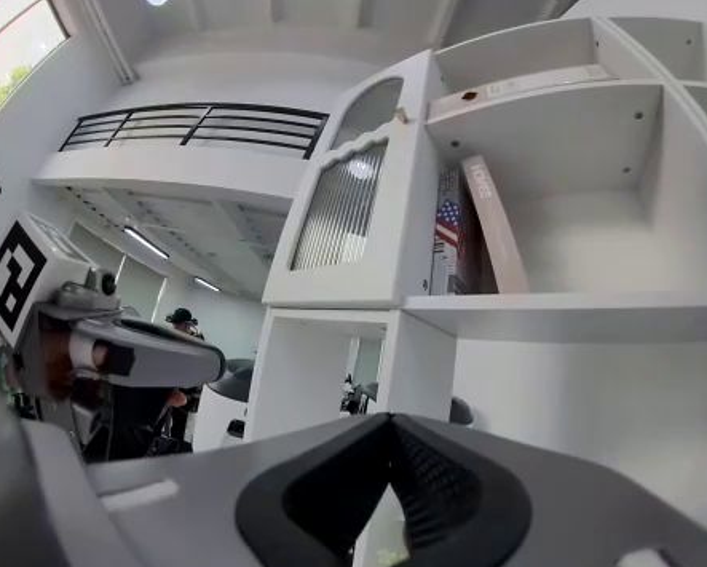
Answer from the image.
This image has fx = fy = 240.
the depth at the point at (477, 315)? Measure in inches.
Roughly 9.2 inches.
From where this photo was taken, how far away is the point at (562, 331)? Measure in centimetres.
Roughly 23.0 centimetres.
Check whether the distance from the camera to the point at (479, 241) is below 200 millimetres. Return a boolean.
False
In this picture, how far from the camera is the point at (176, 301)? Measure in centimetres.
Roughly 594.5 centimetres.
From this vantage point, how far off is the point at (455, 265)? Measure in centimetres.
Roughly 31.8 centimetres.
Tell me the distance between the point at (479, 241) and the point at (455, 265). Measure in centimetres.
Roughly 14.5 centimetres.
